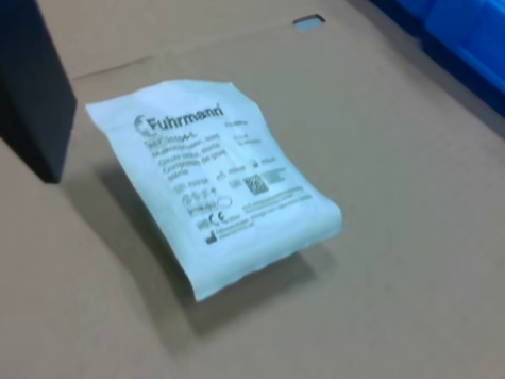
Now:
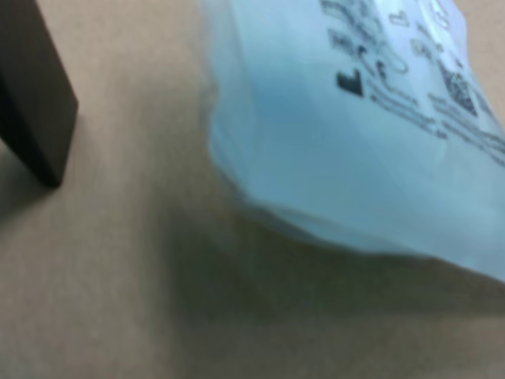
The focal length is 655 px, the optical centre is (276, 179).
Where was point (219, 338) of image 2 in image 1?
[161, 275]
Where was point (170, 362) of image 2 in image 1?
[142, 282]
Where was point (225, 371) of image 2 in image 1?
[163, 287]
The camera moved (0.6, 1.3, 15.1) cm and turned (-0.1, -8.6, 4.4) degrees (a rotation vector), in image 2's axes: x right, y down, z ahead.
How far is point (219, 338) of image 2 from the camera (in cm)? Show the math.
Match in image 1: (161, 275)
Lens distortion: small
Corrected for the turn = (161, 275) rotated by (0.1, 8.6, -4.4) degrees = (268, 277)
Shift in y = 277 - 338 = -61 px
Pixels from centre = 277 - 179 = 98 px
Depth = (focal length × move down - pixels from centre × move ahead) / shift = (655 × 1.3 - 98 × 15.1) / (-61) = (851.5 - 1479.8) / (-61) = -628.3 / (-61) = 10.3 cm
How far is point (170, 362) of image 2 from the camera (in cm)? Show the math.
Match in image 1: (142, 282)
Lens distortion: small
Corrected for the turn = (142, 282) rotated by (0.1, 8.6, -4.4) degrees = (250, 285)
Shift in x = 250 - 170 = 80 px
Pixels from centre = 250 - 276 = -26 px
Depth = (focal length × move right - pixels from centre × move ahead) / shift = (655 × 0.6 - (-26) × 15.1) / 80 = (393 - (-392.6)) / 80 = 785.6 / 80 = 9.8 cm
